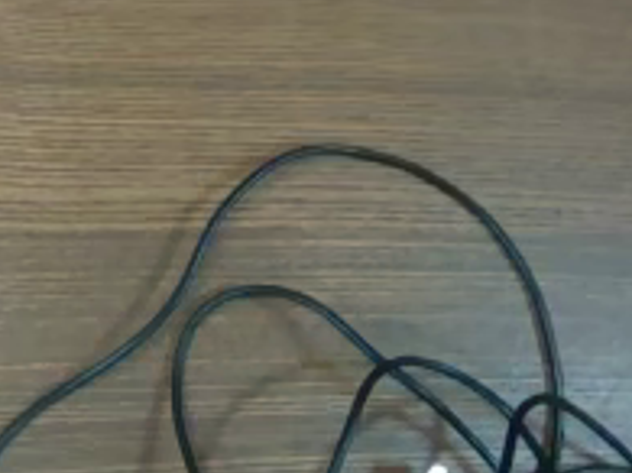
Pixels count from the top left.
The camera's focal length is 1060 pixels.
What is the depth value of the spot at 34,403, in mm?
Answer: 342 mm
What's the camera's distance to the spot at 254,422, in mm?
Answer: 370 mm
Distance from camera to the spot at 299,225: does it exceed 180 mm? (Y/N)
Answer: Y
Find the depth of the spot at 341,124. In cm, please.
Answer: 40.4 cm
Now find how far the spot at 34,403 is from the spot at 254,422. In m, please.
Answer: 0.077 m
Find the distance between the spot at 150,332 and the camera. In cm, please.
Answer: 36.1 cm
